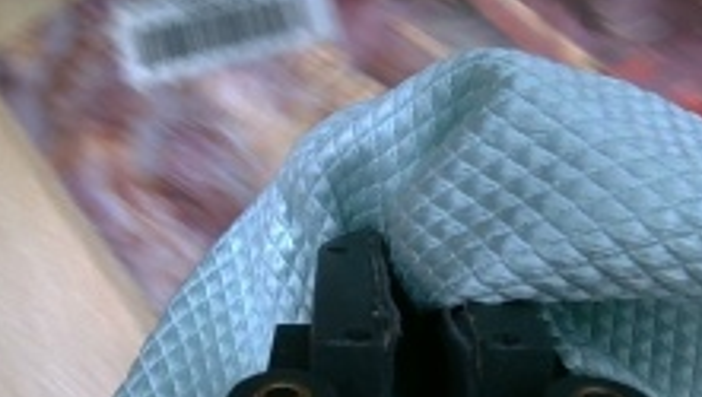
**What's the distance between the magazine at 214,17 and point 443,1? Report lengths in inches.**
The magazine at 214,17 and point 443,1 sit about 1.8 inches from each other.

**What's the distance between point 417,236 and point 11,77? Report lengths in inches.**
Point 417,236 and point 11,77 sit about 3.7 inches from each other.

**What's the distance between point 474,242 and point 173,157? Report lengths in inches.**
Point 474,242 and point 173,157 sit about 2.7 inches from each other.

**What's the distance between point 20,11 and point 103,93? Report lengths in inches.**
Point 20,11 and point 103,93 sit about 1.1 inches from each other.

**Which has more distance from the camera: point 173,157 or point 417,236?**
As for point 417,236 and point 173,157, the farther away is point 173,157.

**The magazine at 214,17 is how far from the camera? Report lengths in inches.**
The z-distance from the camera to the magazine at 214,17 is 5.7 inches.

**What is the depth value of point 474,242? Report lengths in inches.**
From the viewpoint of this photo, point 474,242 is 3.5 inches away.

